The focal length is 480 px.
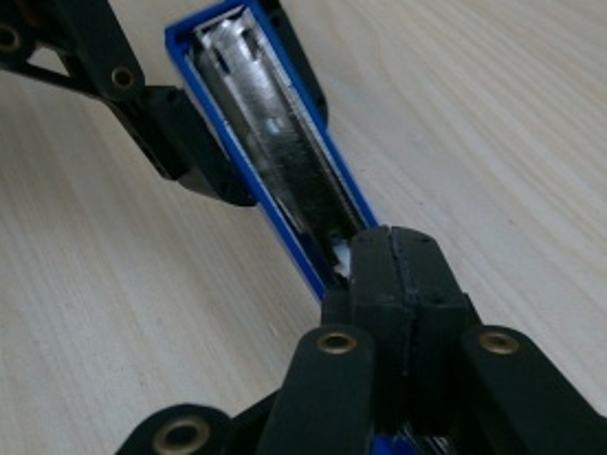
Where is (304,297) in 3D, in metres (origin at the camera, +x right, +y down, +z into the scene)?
(0.001, 0.026, 0.178)

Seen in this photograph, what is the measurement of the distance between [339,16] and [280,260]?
0.137 meters

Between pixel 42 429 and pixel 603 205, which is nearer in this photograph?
pixel 42 429

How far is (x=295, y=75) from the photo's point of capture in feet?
0.420

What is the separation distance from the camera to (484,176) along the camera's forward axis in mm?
196

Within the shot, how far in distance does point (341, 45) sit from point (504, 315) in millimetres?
149

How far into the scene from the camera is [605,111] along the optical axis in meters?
0.207

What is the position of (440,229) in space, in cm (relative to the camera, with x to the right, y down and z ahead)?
(5.5, 0.1, 18.7)

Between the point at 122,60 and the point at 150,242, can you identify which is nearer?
the point at 122,60

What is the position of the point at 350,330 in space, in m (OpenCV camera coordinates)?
(0.007, 0.016, 0.073)

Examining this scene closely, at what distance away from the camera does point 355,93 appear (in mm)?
221

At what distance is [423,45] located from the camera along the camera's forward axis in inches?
9.16

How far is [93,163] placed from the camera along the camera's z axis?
21.3 cm

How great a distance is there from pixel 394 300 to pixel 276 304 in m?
0.105

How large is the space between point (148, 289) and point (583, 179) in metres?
0.182

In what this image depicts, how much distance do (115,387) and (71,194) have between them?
0.276ft

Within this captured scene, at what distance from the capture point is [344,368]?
6.5cm

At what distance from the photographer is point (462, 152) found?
0.664ft

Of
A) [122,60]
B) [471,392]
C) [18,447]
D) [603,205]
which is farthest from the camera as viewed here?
[603,205]

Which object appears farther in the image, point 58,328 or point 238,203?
point 58,328

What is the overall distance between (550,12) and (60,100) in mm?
245

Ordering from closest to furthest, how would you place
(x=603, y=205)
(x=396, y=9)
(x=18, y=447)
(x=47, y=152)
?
(x=18, y=447) → (x=603, y=205) → (x=47, y=152) → (x=396, y=9)

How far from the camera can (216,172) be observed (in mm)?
132
